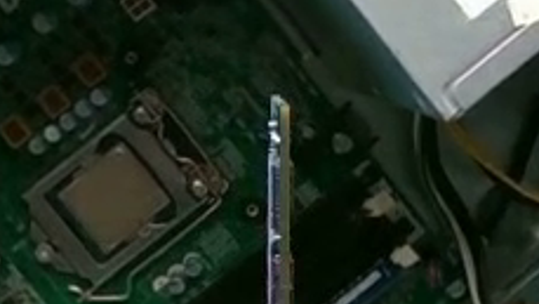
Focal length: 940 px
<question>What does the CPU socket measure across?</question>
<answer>4.7cm</answer>
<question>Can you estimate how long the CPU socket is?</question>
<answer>6.9cm</answer>
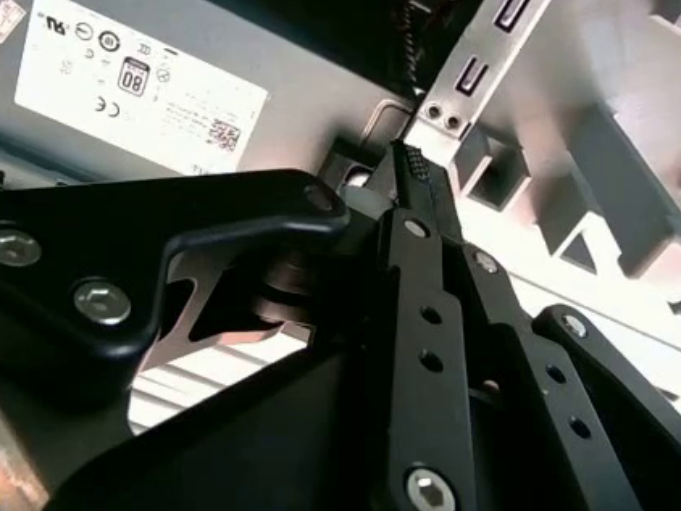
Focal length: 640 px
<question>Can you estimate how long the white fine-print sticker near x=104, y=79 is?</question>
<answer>7.7cm</answer>
